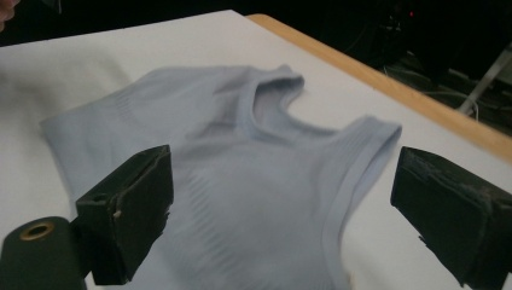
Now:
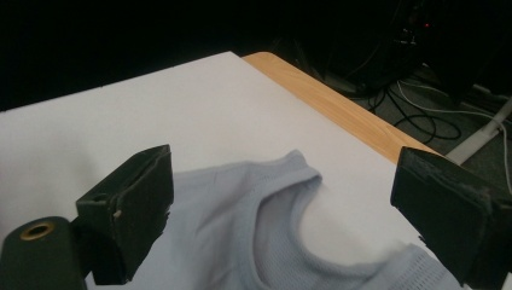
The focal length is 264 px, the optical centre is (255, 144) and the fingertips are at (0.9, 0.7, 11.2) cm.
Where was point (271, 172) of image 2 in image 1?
[265, 72]
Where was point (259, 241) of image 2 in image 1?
[256, 111]
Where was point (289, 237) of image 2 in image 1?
[279, 112]
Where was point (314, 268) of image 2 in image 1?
[297, 127]
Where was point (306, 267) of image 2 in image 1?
[291, 126]
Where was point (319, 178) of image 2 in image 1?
[302, 80]
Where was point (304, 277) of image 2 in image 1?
[290, 131]
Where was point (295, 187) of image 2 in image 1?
[283, 88]
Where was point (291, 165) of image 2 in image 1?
[280, 71]
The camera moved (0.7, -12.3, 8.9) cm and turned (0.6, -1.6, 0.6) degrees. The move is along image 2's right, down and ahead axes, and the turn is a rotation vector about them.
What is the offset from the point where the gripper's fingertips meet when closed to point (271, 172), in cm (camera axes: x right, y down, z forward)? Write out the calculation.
Match in image 1: (265, 72)
Lens distortion: small
With the camera's turn undone = (265, 72) rotated by (-0.6, 1.6, -0.6) degrees = (272, 75)
Disparity in y = 75 - 172 = -97 px
Pixels from centre = 75 - 144 = -69 px
Depth = (focal length × move down - pixels from centre × move ahead) / disparity = (264 × (-12.3) - (-69) × 8.9) / (-97) = (-3247.2 - (-614.1)) / (-97) = -2633.1 / (-97) = 27.1 cm
Right of the camera = (x - centre x) × depth / focal length = (271 - 255) × 27.1 / 264 = 1.6 cm
Down from the camera = (y - centre y) × depth / focal length = (172 - 144) × 27.1 / 264 = 2.9 cm
From the fingertips = (right, down, depth) - fingertips = (1.6, 2.9, 27.1) - (0.9, 0.7, 11.2) = (0.7, 2.2, 15.9) cm
Would the fingertips close on that exact spot? no
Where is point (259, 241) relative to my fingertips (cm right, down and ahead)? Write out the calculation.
Match in image 1: (256, 111)
Lens distortion: small
With the camera's turn undone = (256, 111) rotated by (-0.6, 1.6, -0.6) degrees = (263, 114)
Disparity in y = 114 - 241 = -127 px
Pixels from centre = 114 - 144 = -30 px
Depth = (focal length × move down - pixels from centre × move ahead) / disparity = (264 × (-12.3) - (-30) × 8.9) / (-127) = (-3247.2 - (-267)) / (-127) = -2980.2 / (-127) = 23.5 cm
Right of the camera = (x - centre x) × depth / focal length = (259 - 255) × 23.5 / 264 = 0.4 cm
Down from the camera = (y - centre y) × depth / focal length = (241 - 144) × 23.5 / 264 = 8.6 cm
From the fingertips = (right, down, depth) - fingertips = (0.4, 8.6, 23.5) - (0.9, 0.7, 11.2) = (-0.5, 7.9, 12.3) cm
Would the fingertips close on that exact spot? no
